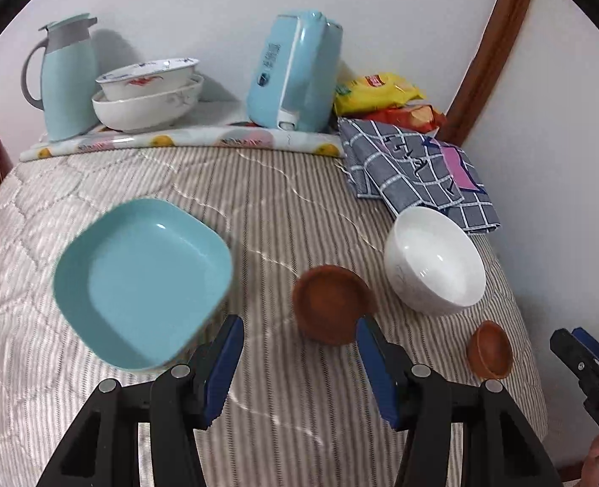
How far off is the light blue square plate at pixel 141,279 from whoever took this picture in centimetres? roughly 19.4 centimetres
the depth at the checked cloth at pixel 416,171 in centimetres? roughly 35.5 centimetres
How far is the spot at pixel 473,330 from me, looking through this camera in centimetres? roughly 25.2 centimetres
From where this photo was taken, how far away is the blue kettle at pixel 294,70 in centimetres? roughly 26.9 centimetres
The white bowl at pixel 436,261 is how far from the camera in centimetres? roughly 27.1 centimetres
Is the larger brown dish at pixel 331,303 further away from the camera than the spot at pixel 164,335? yes
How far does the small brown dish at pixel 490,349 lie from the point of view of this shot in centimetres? roughly 22.2 centimetres
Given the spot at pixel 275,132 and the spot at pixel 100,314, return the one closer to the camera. the spot at pixel 100,314
